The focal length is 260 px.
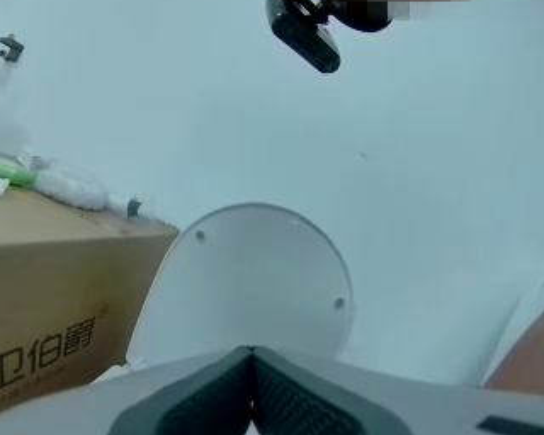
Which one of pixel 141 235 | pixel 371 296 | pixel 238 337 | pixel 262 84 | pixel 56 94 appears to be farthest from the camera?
pixel 56 94

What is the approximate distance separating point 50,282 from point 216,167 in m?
0.473

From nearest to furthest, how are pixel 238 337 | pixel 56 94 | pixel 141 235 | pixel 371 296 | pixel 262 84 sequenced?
pixel 238 337, pixel 141 235, pixel 371 296, pixel 262 84, pixel 56 94

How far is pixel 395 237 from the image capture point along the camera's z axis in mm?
610

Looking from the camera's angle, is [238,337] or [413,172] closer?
[238,337]

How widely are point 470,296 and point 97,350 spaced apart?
0.934 m

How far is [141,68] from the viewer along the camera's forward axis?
0.713 meters

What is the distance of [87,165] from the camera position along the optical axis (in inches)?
28.16

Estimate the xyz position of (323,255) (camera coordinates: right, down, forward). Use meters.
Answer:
(0.088, 0.064, 0.429)

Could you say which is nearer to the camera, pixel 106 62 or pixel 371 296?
pixel 371 296

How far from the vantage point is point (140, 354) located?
1.434 ft

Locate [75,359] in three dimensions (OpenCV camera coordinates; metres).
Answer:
(-0.404, 0.300, 0.404)

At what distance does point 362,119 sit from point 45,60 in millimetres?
1312

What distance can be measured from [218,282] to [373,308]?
1.307ft

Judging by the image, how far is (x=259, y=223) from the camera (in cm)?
44.8

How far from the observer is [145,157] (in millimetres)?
692

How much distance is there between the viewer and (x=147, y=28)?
723 millimetres

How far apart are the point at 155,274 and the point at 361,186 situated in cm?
57.6

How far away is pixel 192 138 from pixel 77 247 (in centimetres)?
44.4

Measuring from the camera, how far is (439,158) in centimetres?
61.0

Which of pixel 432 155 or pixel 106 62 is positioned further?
pixel 106 62

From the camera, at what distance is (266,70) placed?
66.8 cm

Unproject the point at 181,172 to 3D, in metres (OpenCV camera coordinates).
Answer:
(-0.250, -0.126, 0.676)
